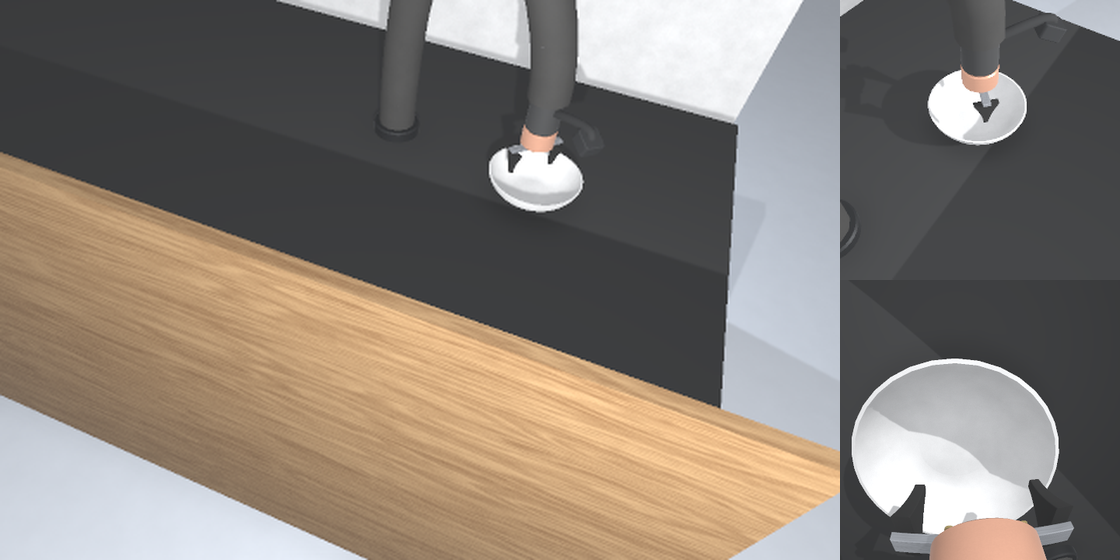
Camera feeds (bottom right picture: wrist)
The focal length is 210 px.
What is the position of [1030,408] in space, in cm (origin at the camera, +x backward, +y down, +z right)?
(-15.6, -0.9, 3.9)

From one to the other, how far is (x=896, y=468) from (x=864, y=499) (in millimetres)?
84

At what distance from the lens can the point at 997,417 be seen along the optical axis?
181mm

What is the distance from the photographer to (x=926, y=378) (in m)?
0.14

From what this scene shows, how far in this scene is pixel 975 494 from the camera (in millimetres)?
205

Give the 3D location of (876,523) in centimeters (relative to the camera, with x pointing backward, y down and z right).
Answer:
(-22.7, 14.0, -13.7)

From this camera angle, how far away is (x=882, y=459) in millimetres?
170

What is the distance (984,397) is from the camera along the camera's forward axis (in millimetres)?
169

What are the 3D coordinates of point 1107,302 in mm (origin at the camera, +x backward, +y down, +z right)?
(-156, -116, 129)

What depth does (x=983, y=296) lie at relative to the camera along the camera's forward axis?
0.485 feet

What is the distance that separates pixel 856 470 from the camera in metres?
0.14

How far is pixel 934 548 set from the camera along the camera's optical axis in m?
0.08

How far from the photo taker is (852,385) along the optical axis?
0.16 metres
